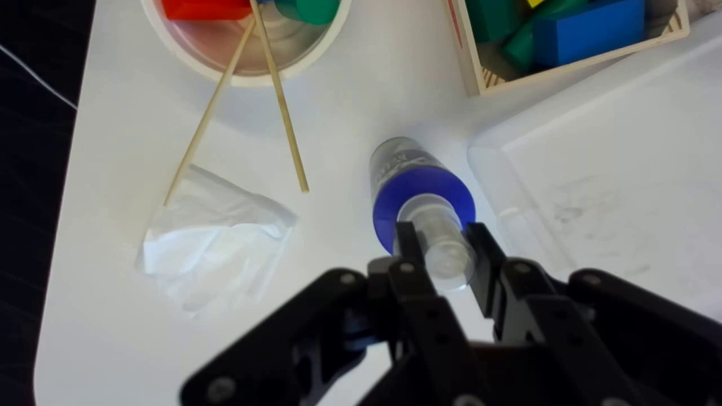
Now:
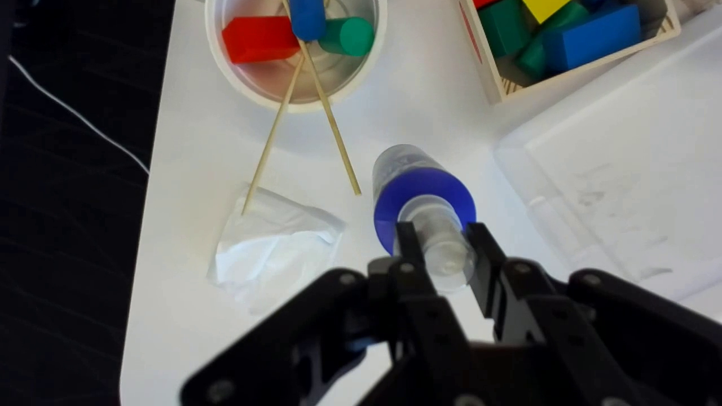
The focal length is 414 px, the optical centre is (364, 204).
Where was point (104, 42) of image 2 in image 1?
out of view
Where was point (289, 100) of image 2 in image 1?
[233, 70]
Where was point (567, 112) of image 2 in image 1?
[552, 113]
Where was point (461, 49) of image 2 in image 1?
[441, 29]
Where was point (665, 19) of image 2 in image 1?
[674, 16]
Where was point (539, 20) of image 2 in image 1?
[531, 3]
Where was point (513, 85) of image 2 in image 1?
[495, 78]
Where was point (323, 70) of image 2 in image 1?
[279, 39]
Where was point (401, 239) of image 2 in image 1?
on the gripper
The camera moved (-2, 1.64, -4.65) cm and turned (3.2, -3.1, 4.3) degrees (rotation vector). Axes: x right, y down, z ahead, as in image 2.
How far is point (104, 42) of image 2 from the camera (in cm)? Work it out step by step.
Same point in image 1: out of view, so can't triangulate
Estimated depth ≈ 120.4 cm
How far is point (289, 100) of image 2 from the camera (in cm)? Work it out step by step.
Same point in image 1: (233, 70)
Lens distortion: small
With the camera's turn undone = (233, 70) rotated by (-3.2, 3.1, -4.3) degrees = (251, 106)
Parallax in x = 251 − 289 = -38 px
Pixels from centre = 251 − 364 = -113 px
Depth = (focal length × move right − pixels from centre × move ahead) ÷ parallax = (414 × (-2) − (-113) × (-4.65)) ÷ (-38) = (-828 − 525.45) ÷ (-38) = -1353.45 ÷ (-38) = 35.6 cm
